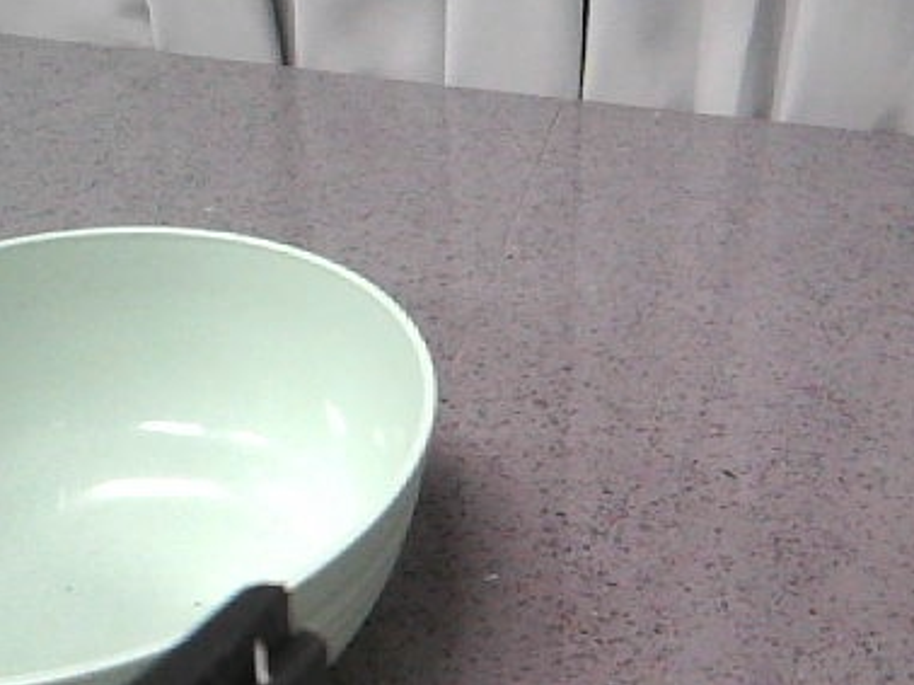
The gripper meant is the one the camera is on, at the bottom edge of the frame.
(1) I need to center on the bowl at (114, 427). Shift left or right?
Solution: left
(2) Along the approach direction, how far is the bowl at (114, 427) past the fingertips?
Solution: The bowl at (114, 427): 283 millimetres.
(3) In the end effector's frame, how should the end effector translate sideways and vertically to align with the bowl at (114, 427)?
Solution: The gripper should go 179 millimetres left and 108 millimetres down.
